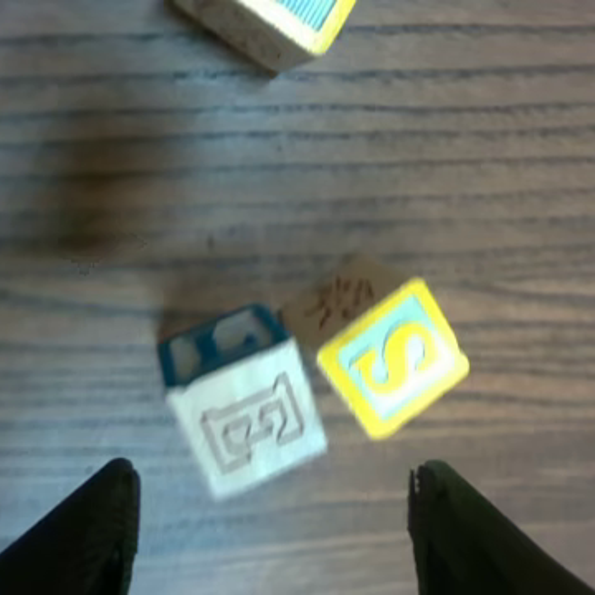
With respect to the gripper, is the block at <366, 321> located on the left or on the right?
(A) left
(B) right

B

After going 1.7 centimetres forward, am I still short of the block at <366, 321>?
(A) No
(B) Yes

B

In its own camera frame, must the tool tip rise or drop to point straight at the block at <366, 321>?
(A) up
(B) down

A

